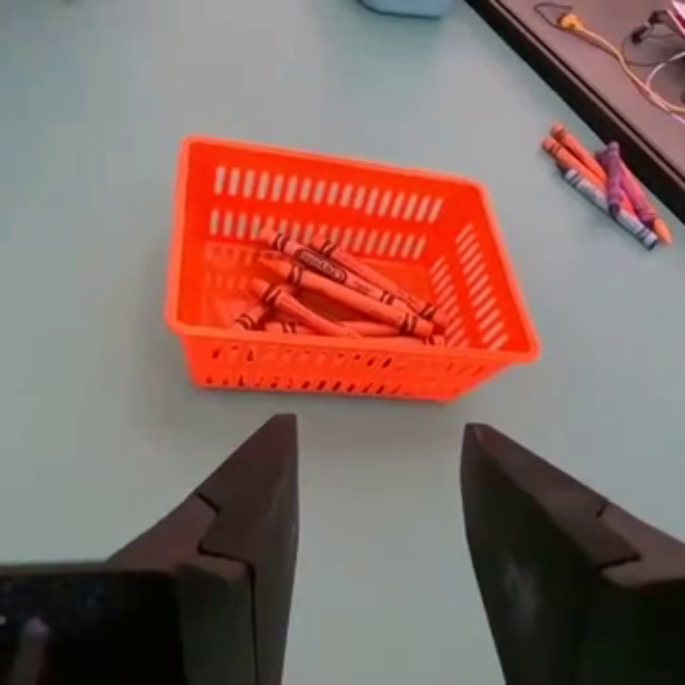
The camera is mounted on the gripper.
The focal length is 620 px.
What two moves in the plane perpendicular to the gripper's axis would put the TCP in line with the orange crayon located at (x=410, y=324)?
It's 1.1 inches to the right and 1.6 inches down in the gripper's frame.

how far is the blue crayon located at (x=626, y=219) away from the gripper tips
14.8 inches, roughly.

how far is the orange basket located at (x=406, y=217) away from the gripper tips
9.0 inches, roughly.

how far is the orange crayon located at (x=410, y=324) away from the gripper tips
7.6 inches, roughly.

